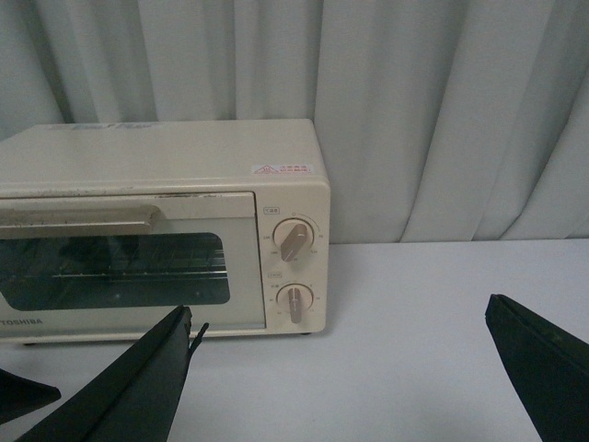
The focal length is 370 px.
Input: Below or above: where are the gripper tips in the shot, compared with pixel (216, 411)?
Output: above
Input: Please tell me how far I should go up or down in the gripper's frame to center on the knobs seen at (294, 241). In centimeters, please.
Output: 10.4 centimetres down
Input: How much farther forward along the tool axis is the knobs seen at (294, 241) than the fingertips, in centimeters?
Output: 19.7 centimetres
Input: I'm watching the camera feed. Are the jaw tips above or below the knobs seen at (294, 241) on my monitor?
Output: below
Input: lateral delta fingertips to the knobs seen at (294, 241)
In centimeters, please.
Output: 0.9 centimetres left
